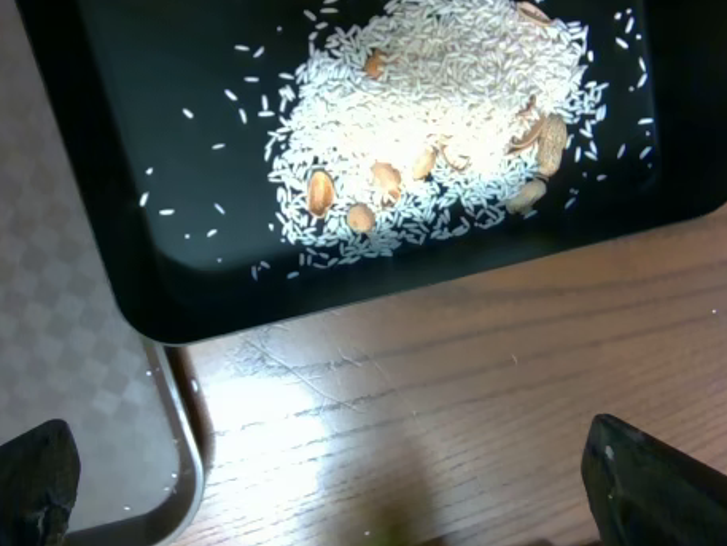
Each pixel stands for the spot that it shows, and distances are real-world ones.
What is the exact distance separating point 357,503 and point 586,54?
255mm

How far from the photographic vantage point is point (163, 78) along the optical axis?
22.9 cm

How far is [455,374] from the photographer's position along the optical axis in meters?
0.276

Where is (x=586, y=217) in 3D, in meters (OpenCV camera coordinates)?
(0.108, -0.027, 0.261)

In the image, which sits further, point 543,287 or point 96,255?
point 543,287

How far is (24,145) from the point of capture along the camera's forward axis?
228mm

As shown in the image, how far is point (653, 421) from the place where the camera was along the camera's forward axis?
0.964 ft

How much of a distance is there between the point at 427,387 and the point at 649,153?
0.159 meters

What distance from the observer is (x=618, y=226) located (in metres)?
0.247

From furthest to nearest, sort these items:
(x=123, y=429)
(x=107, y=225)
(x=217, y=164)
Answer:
1. (x=123, y=429)
2. (x=217, y=164)
3. (x=107, y=225)

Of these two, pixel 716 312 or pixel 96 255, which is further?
pixel 716 312

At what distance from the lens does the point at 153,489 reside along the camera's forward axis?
26.8 centimetres

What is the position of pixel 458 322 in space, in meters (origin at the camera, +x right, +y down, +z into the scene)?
(0.048, 0.025, 0.271)

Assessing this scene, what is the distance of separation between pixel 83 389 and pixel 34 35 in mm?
166

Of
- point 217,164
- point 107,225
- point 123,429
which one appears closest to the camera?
point 107,225

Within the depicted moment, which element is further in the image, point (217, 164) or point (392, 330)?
point (392, 330)

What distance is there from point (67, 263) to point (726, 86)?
0.304 m

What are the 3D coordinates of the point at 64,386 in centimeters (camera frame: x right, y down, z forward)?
(-15.3, 5.8, 25.1)

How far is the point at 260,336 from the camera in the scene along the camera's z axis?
260mm

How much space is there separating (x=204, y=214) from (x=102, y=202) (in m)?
0.046

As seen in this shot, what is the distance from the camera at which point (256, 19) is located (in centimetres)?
22.9

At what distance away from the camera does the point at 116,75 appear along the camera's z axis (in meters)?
0.226

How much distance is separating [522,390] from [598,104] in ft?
0.485
